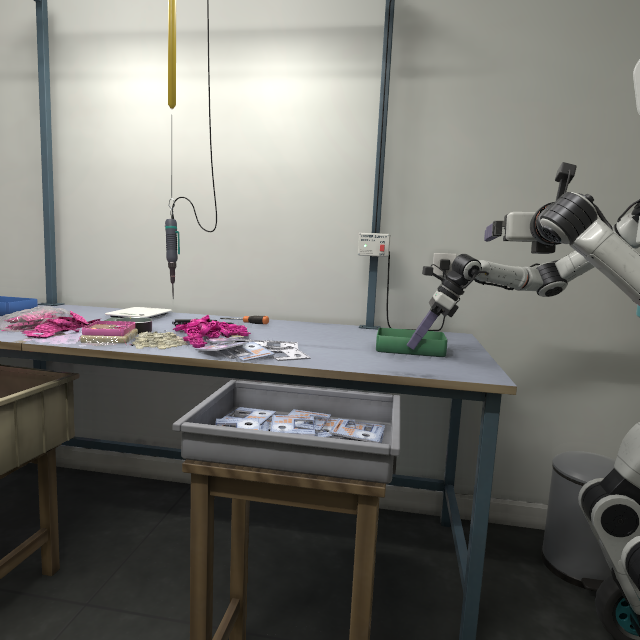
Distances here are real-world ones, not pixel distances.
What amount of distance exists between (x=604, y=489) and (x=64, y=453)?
2116 mm

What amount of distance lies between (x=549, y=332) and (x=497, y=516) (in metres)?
0.75

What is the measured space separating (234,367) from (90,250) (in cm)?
120.1

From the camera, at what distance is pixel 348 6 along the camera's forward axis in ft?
5.75

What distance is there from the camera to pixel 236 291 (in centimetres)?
196.9

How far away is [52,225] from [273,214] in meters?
0.92

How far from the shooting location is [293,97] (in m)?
1.83

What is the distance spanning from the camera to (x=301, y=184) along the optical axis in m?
1.87

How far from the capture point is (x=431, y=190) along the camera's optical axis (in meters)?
1.79

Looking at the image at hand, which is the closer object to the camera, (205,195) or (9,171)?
(205,195)

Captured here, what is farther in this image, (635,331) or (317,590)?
(635,331)

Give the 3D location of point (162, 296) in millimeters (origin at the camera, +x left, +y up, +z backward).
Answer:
(657, 98, -2025)

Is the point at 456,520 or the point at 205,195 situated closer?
the point at 456,520

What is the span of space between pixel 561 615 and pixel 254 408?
1.12 m

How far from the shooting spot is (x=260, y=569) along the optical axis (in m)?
1.57

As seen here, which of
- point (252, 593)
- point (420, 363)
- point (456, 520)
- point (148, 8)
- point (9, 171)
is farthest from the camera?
point (9, 171)

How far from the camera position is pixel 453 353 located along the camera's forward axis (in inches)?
56.52

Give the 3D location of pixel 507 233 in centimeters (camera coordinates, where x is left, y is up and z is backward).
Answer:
(-32.8, 15.1, -84.9)

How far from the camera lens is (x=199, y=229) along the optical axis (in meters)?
1.96

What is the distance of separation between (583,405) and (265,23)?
1.85 metres

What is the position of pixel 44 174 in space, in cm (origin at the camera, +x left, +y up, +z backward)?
(111.0, 58.6, -195.5)

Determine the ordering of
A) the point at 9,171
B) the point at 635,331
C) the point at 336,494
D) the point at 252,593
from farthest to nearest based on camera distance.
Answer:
1. the point at 9,171
2. the point at 635,331
3. the point at 252,593
4. the point at 336,494

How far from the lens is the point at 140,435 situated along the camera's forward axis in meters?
2.13
